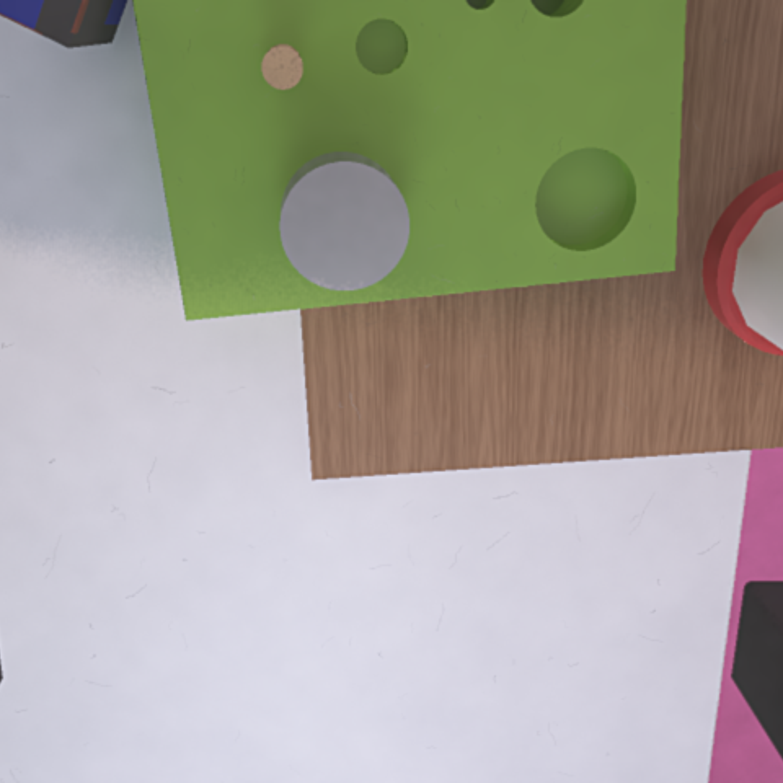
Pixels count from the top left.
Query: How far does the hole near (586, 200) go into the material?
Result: 12 millimetres.
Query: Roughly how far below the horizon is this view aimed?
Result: 67°.
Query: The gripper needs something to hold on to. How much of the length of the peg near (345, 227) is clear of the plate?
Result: 28 millimetres.
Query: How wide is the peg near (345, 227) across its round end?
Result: 50 millimetres.
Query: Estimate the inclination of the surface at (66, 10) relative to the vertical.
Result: 90°.
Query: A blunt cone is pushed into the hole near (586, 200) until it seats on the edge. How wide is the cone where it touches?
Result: 43 millimetres.
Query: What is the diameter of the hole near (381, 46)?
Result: 20 millimetres.
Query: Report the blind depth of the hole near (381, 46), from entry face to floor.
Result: 7 millimetres.
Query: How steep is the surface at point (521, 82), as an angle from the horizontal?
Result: 0°.
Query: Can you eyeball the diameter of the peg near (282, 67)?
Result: 15 millimetres.
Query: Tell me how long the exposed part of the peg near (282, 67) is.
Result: 31 millimetres.
